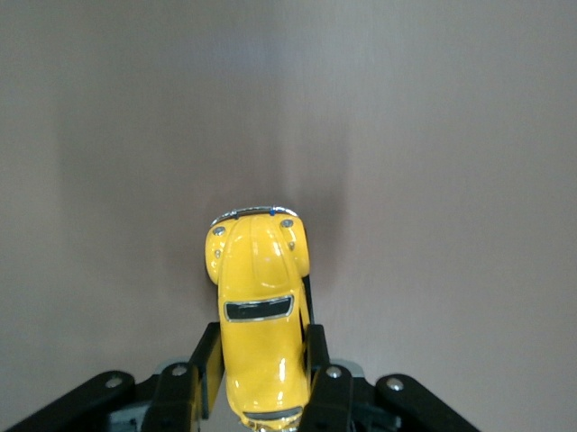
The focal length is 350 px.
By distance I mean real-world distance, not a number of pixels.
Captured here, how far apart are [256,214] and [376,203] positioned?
59mm

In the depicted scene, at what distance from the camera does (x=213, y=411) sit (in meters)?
0.179

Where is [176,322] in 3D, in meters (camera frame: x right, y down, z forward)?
(-0.058, 0.053, 0.176)

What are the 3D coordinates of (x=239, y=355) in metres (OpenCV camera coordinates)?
(-0.021, 0.057, 0.145)

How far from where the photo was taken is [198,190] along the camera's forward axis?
0.555 feet

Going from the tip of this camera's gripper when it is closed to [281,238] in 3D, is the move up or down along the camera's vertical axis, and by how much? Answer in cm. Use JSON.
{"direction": "up", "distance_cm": 5.0}

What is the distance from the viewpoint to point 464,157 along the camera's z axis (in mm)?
170

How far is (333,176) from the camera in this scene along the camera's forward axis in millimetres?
170

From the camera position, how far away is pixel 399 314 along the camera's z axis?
0.178 meters

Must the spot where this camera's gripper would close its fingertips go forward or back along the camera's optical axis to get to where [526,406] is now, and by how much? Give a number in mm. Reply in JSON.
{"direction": "forward", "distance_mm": 21}

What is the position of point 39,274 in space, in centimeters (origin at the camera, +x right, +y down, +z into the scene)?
(-12.5, 2.8, 17.2)

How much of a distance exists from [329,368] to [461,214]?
0.105 metres

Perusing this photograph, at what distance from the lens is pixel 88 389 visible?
0.106 m

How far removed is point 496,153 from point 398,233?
2.43 inches

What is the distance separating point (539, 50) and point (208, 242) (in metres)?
0.180

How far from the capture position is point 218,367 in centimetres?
14.5

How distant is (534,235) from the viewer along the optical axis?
17.5cm

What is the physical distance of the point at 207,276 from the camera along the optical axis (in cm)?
17.4

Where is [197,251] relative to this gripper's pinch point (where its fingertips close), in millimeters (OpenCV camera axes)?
(-35, -43, 9)

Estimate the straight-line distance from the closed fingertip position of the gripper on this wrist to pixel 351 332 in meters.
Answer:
0.044

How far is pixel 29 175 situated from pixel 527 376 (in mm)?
273

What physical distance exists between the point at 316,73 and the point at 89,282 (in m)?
0.151
